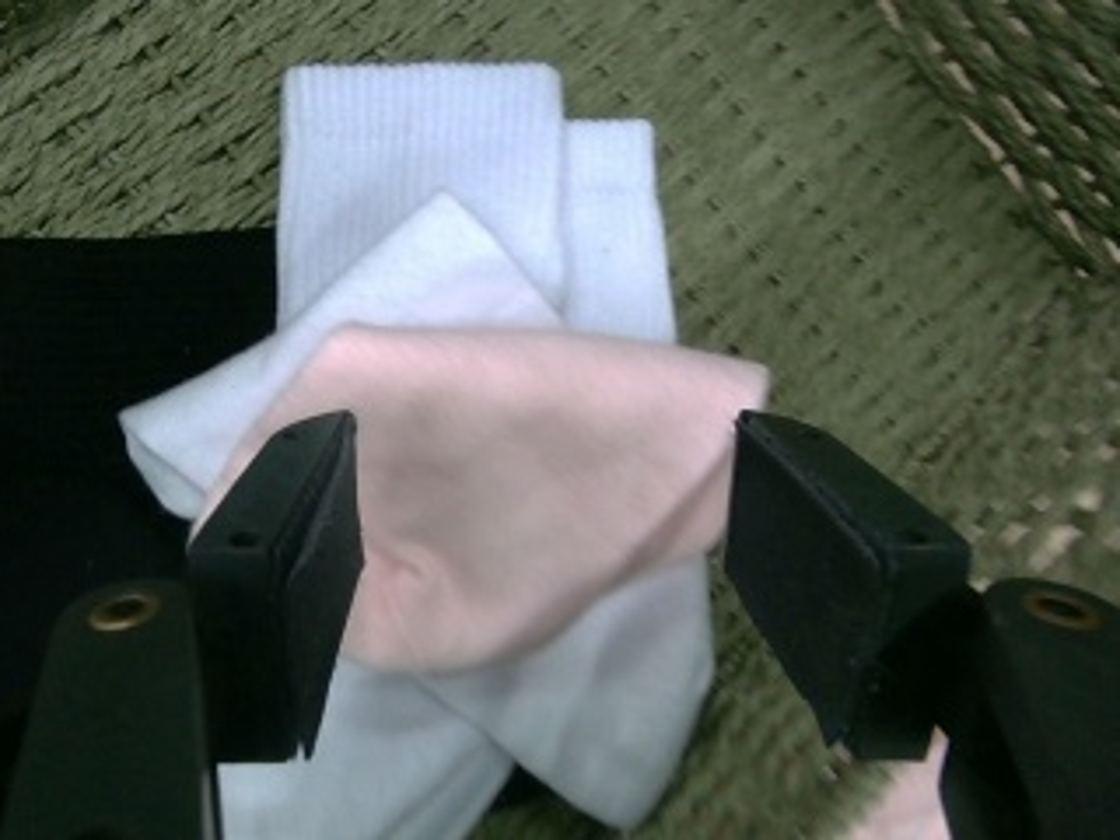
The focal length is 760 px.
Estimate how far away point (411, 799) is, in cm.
16.1
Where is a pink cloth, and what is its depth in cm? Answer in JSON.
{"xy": [547, 439], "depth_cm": 14.7}
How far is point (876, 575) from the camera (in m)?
0.070
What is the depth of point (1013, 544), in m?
0.162
